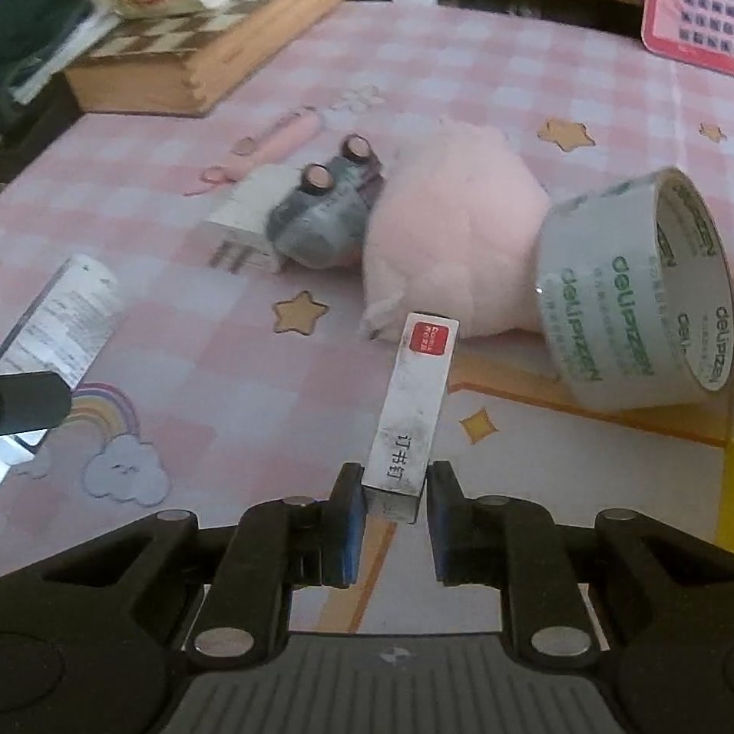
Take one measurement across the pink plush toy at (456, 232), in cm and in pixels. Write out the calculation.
True size ~ 6.2 cm
Opposite edges: (369, 226), (537, 238)
Size in pixels = sqrt((537 - 369)**2 + (238 - 226)**2) = 168 px
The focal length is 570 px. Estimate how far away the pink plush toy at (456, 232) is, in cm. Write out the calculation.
Depth = focal length * true size / size in pixels = 570 * 6.2 / 168 = 21.0 cm
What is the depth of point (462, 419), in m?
0.221
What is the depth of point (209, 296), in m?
0.272
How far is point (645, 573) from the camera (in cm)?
6.8
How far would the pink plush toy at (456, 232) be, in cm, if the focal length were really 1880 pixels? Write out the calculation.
Depth = focal length * true size / size in pixels = 1880 * 6.2 / 168 = 69.4 cm
